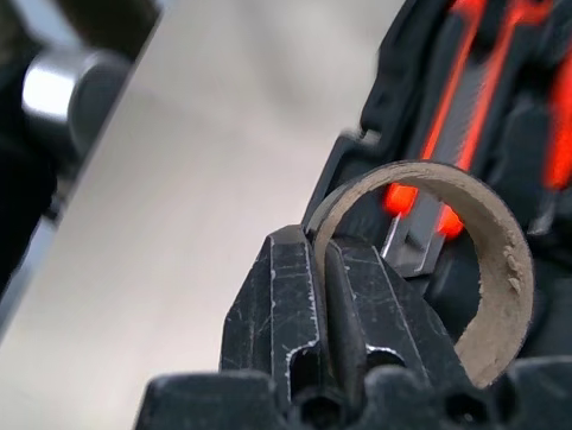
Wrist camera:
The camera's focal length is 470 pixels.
> what is distance of point column 370, row 314 to the camera
(Unit: inches)
2.6 inches
> Work out how far point column 190, row 297 is from the camera's viewpoint. (Unit: inches)
6.5 inches
> What's the range from the camera to point column 310, row 69, in inches?
7.8 inches
> Please determine how far apart point column 190, row 297 and point column 316, row 23 are. (Unit: inches)
5.1 inches
> Under 10 inches from the camera, point column 129, row 143? Return a boolean.
true
> What's the depth of point column 316, row 23 in this frame, in inches?
8.2 inches
